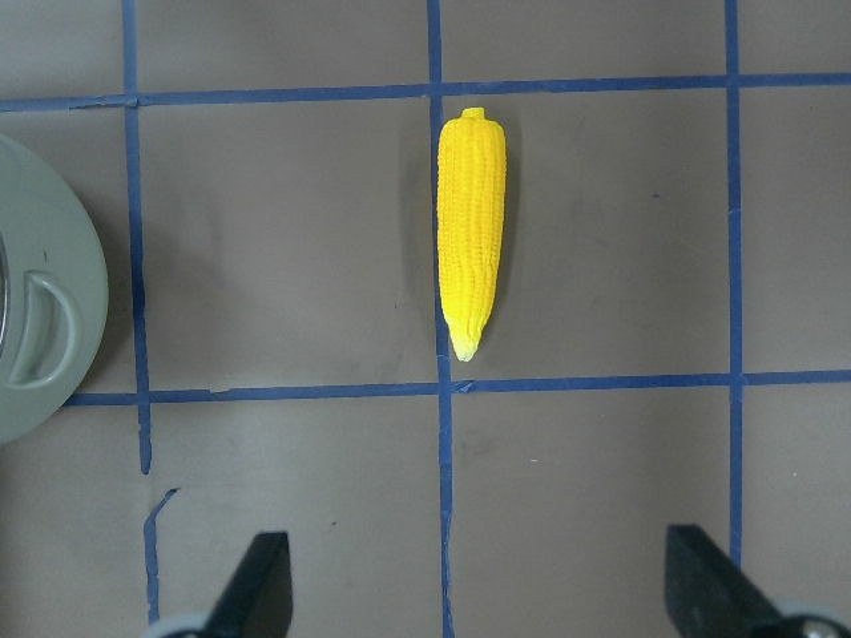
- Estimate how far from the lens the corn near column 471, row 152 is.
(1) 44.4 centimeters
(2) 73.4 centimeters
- 1
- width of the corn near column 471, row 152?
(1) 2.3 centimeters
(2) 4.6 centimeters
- 2
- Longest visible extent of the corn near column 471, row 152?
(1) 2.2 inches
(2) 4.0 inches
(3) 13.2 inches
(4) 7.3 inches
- 4
